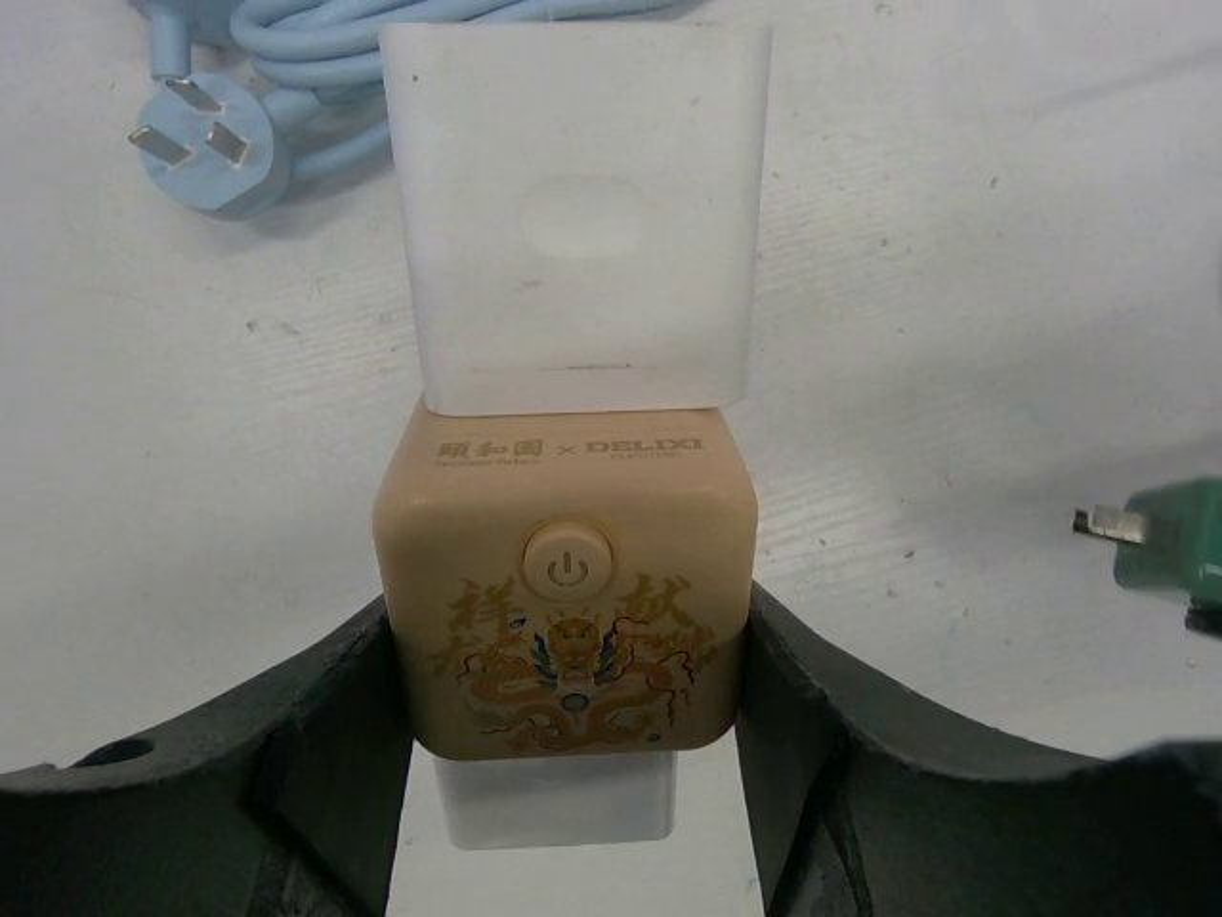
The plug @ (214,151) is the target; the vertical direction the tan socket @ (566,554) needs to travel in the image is up.
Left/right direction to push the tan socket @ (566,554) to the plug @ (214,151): left.
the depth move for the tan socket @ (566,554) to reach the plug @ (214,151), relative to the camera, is farther
